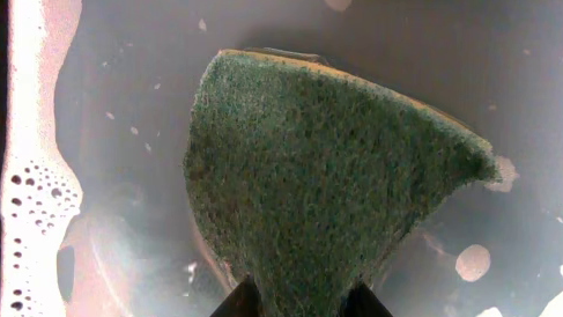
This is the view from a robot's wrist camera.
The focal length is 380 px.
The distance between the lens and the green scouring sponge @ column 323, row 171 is 8 cm.
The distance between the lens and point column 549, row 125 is 9 cm.
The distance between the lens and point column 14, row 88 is 10 cm.
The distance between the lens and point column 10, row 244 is 11 cm.
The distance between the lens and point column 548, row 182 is 9 cm.
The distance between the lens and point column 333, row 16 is 9 cm.
